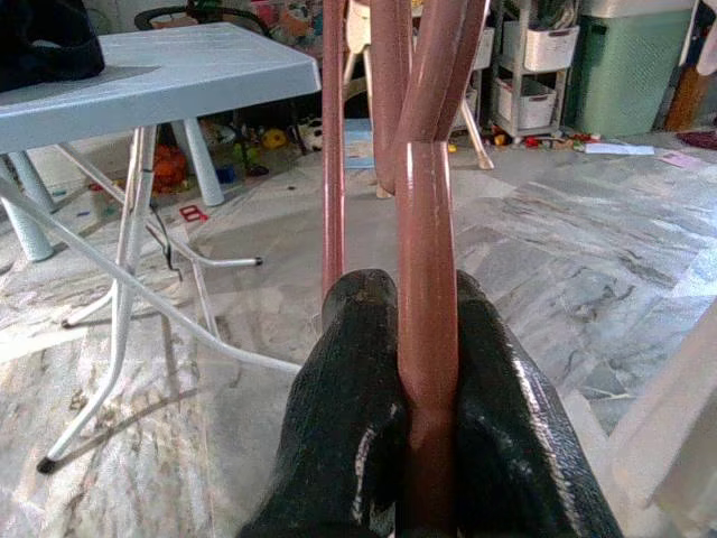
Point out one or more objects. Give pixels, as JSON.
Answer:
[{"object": "hanger bar", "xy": [428, 281]}]

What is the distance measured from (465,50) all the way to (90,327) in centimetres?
151.9

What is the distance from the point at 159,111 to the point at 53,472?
83.6 centimetres

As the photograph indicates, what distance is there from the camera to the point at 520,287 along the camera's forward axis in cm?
132.1

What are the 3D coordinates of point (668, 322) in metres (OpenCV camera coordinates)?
(0.804, 0.156, 1.171)

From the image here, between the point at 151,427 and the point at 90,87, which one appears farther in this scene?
the point at 151,427

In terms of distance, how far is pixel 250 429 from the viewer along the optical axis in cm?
100.5

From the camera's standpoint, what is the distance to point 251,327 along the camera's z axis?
1.276m

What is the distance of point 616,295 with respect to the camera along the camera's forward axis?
1265 mm

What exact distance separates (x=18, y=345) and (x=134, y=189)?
2.637ft

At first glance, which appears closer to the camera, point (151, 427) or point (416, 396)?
point (416, 396)

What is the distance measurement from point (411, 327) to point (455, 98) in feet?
0.105

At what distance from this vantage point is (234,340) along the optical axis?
4.079ft

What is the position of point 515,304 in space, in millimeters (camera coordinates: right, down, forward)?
(439, 118, 1263)

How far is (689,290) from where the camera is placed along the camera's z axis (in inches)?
49.84

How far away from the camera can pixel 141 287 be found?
0.903 metres

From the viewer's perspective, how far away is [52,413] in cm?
108.5
